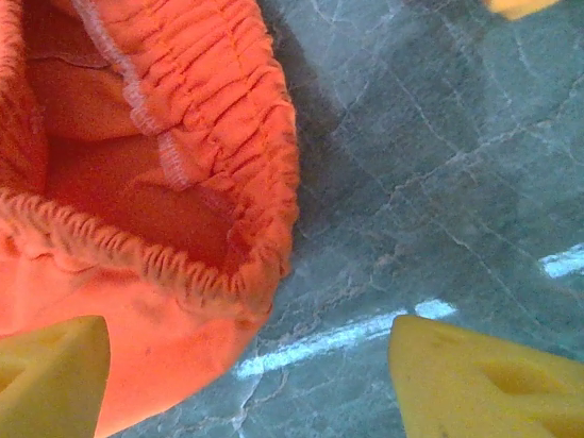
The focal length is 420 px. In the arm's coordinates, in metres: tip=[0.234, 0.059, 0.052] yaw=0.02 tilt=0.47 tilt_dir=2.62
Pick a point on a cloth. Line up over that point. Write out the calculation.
Cloth: at (100, 153)
Where the gripper would land: (265, 314)
Gap right in the image ≈ -0.056 m
Gap up in the image ≈ 0.035 m
Image right, in the arm's axes = (cos(yaw), sin(yaw)) = (cos(0.02), sin(0.02)) = (1.000, 0.020)
Image up, in the arm's axes = (-sin(yaw), cos(yaw)) = (-0.020, 1.000)
Move = gap right × image right + gap up × image up = -0.056 × (1.000, 0.020) + 0.035 × (-0.020, 1.000) = (-0.057, 0.034) m
Target = tip + move = (0.234, 0.059) + (-0.057, 0.034) = (0.177, 0.093) m
Distance to move = √((-0.057)² + 0.034²) = 0.066 m
Lined up already (within 0.02 m)? 0.066 ≥ 0.02, so no
